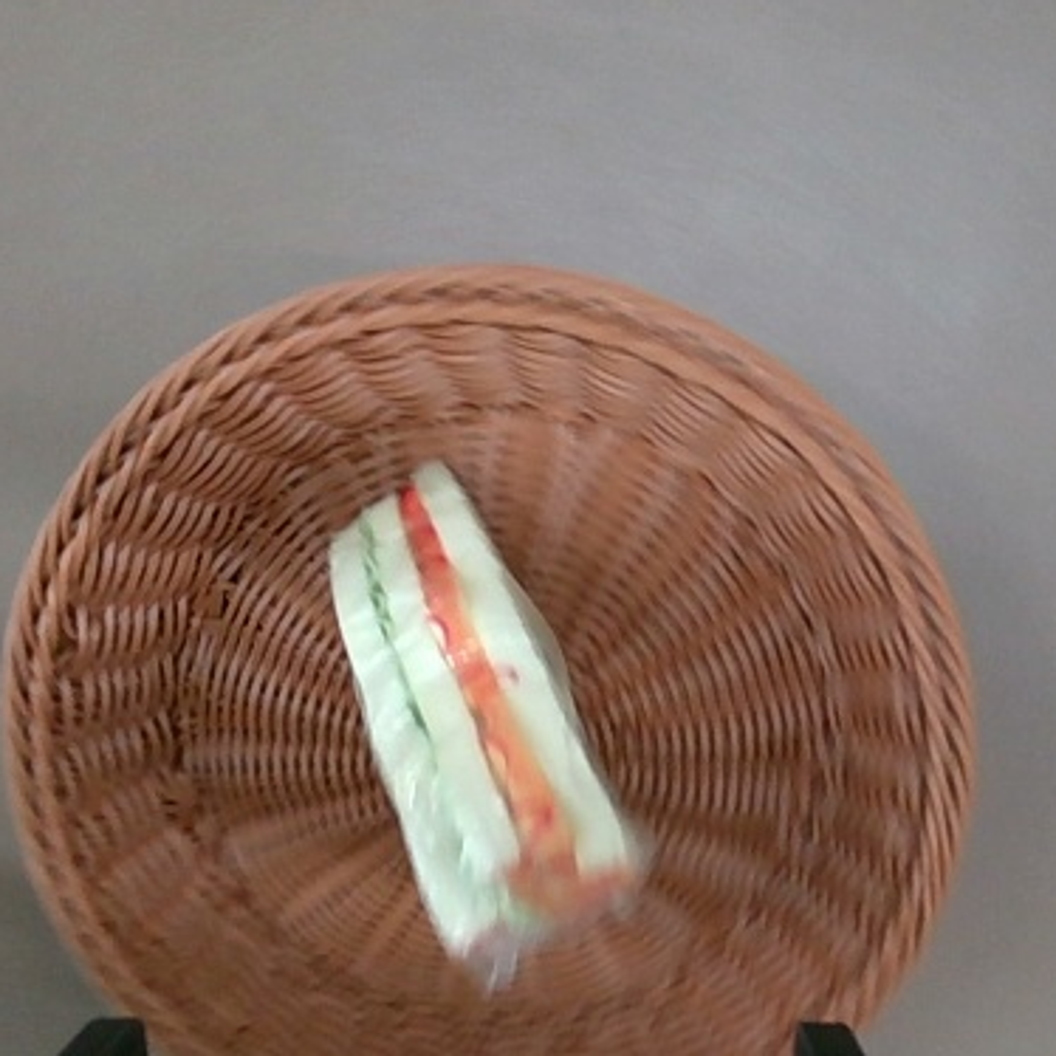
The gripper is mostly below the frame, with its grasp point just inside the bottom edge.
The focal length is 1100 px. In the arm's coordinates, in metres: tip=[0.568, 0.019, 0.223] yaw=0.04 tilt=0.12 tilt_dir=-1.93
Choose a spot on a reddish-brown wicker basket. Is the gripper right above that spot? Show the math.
Reddish-brown wicker basket: at (718, 552)
Going straight down, the gripper lands at: (528, 784)
Error right in the image ≈ 0.056 m
Error up in the image ≈ 0.040 m
Image right, in the arm's axes = (cos(yaw), sin(yaw)) = (cos(0.04), sin(0.04)) = (0.999, 0.040)
Image up, in the arm's axes = (-sin(yaw), cos(yaw)) = (-0.040, 0.999)
Move = error right × image right + error up × image up = 0.056 × (0.999, 0.040) + 0.040 × (-0.040, 0.999) = (0.054, 0.042) m
Target = tip + move = (0.568, 0.019) + (0.054, 0.042) = (0.622, 0.061) m
Length of the move = √(0.054² + 0.042²) = 0.068 m
Lined up (within 0.02 m)? 0.068 ≥ 0.02, so no
